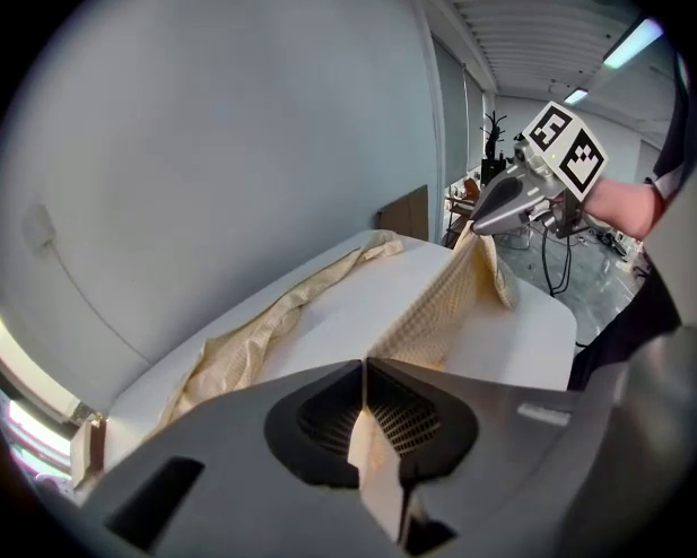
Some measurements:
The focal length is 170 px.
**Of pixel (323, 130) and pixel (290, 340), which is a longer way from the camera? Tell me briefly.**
Of pixel (323, 130) and pixel (290, 340), the one sitting further away is pixel (323, 130).

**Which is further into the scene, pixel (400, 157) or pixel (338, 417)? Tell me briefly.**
Of pixel (400, 157) and pixel (338, 417), the one farther from the camera is pixel (400, 157).

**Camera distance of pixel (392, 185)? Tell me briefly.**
The camera is separated from pixel (392, 185) by 83.2 cm.

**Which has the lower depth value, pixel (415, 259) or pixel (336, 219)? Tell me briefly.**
Checking pixel (415, 259) against pixel (336, 219), the one with less depth is pixel (415, 259).

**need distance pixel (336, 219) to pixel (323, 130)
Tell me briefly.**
Going straight from pixel (336, 219) to pixel (323, 130) covers 33.9 cm.

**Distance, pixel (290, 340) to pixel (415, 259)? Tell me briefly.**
Measured point to point, pixel (290, 340) and pixel (415, 259) are 32.5 cm apart.

